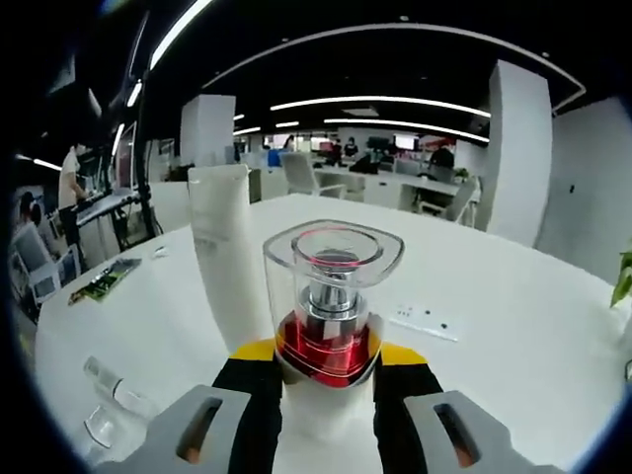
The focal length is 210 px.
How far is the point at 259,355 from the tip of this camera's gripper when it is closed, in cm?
6.2

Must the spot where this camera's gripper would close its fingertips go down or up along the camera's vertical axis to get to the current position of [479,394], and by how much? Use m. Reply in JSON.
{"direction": "down", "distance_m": 0.103}

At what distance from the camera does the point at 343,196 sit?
6.281ft

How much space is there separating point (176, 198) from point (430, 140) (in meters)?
5.211

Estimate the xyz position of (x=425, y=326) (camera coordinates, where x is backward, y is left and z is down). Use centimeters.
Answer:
(-24.5, -12.8, 10.5)

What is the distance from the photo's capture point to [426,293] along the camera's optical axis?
31.1cm

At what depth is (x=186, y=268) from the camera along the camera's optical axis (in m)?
0.337

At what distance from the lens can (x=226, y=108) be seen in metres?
3.491

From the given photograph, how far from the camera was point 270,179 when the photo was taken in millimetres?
2597

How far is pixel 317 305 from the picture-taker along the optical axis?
0.237ft

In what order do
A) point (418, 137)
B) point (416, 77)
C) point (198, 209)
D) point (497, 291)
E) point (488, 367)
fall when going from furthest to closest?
point (418, 137), point (416, 77), point (497, 291), point (488, 367), point (198, 209)

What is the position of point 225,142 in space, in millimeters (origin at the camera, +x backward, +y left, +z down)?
(-3801, 2286, -2324)

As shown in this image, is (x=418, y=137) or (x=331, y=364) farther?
(x=418, y=137)

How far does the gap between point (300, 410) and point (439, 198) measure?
2453 mm

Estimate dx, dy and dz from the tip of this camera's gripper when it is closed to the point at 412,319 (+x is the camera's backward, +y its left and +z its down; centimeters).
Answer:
(-13.1, -10.2, 4.3)

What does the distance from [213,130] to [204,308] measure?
15.548 ft

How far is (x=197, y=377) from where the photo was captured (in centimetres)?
15.3

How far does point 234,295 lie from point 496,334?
332mm

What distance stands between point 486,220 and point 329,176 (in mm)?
1964

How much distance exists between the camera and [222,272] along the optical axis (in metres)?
0.109

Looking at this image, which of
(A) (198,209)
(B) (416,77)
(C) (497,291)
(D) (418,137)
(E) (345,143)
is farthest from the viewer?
(E) (345,143)

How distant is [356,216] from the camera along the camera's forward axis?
26.92 inches

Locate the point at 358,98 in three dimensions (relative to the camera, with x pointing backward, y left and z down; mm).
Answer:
(-3885, -689, -3436)

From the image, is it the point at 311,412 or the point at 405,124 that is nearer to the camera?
the point at 311,412

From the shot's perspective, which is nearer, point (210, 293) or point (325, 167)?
point (210, 293)

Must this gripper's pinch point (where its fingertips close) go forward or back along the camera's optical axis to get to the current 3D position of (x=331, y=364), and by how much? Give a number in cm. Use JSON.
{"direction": "back", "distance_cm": 5.4}

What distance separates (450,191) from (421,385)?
7.733ft
